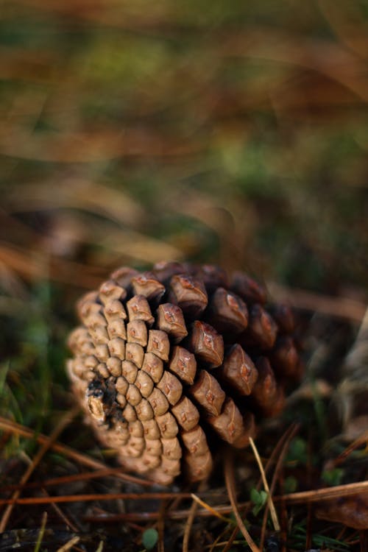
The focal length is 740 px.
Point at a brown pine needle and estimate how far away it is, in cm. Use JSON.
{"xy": [266, 486], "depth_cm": 22.5}
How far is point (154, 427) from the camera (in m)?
0.22
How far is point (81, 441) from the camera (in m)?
0.25
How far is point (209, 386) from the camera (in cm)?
21.6
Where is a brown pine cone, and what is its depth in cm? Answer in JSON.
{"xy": [180, 363], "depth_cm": 21.4}
